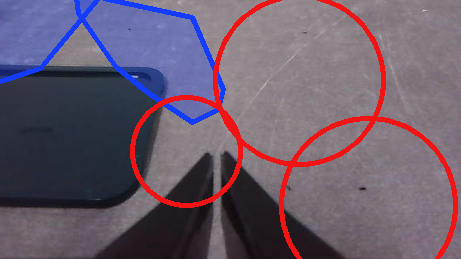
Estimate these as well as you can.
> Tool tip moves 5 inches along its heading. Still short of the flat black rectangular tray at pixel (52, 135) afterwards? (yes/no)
Yes
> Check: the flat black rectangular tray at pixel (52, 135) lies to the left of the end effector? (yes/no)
Yes
